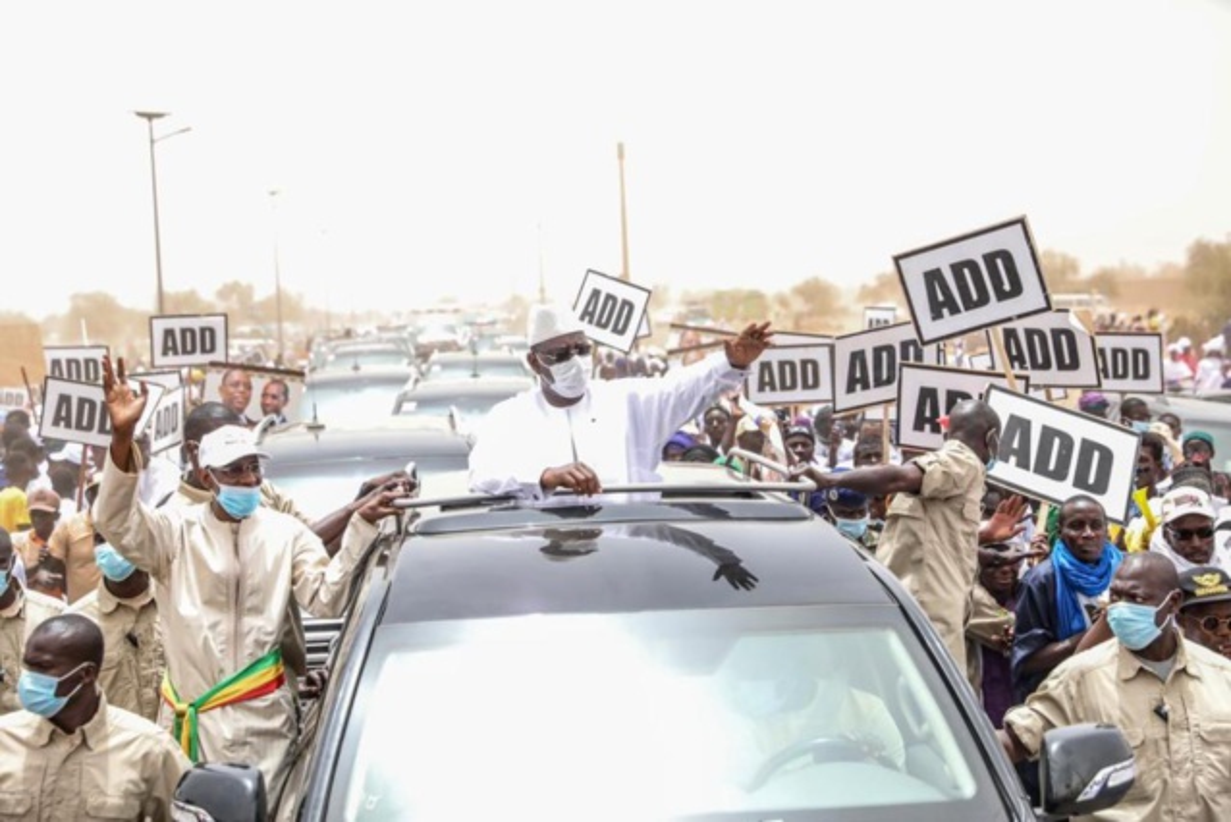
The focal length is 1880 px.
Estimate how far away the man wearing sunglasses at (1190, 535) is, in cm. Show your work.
Edges: (1185, 486), (1185, 570)
Actual span: about 32.6 cm
Span in the image = 570 - 486 = 84 px
Distance = focal length * actual span / span in the image = 1880 * 32.6 / 84 = 729.6 cm
